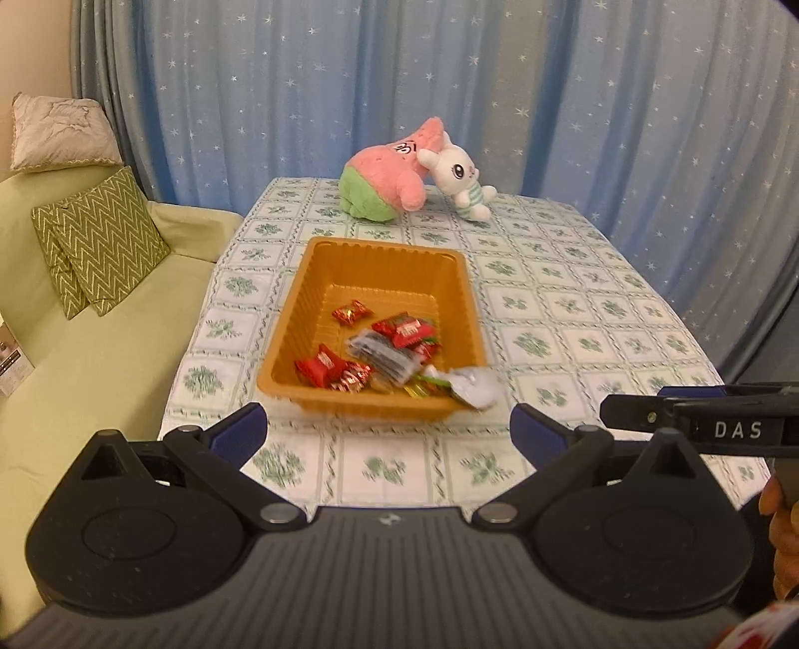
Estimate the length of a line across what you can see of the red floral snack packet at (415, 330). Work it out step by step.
Actual size ≈ 5.0 cm
Edge pixels: (392, 339), (431, 325)
Size in the image = √((431 − 392)² + (339 − 325)²) = 41 px
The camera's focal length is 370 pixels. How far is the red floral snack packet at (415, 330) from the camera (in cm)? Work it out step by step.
Depth = focal length × actual size / size in the image = 370 × 5.0 / 41 = 45.1 cm
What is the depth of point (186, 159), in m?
1.119
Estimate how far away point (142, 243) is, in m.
1.023
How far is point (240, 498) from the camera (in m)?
0.063
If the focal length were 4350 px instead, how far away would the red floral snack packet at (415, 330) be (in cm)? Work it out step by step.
Depth = focal length × actual size / size in the image = 4350 × 5.0 / 41 = 530.5 cm
